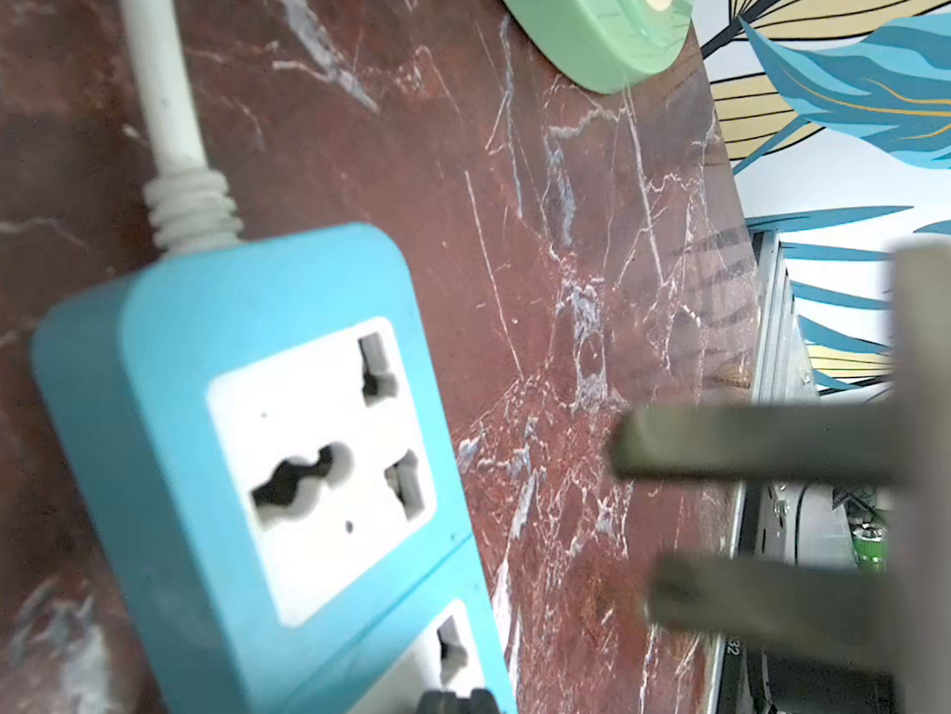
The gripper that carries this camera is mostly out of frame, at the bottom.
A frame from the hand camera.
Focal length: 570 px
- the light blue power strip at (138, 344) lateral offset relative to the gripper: 36 mm left
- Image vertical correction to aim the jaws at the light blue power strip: Up
